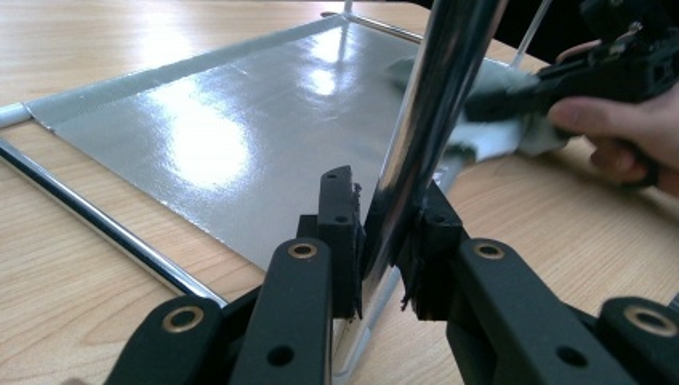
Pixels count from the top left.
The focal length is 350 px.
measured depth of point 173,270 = 7 inches
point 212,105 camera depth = 11 inches
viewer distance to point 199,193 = 8 inches
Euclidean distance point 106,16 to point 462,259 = 19 inches
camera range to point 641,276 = 8 inches
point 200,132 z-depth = 10 inches
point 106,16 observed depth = 16 inches
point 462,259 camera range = 3 inches
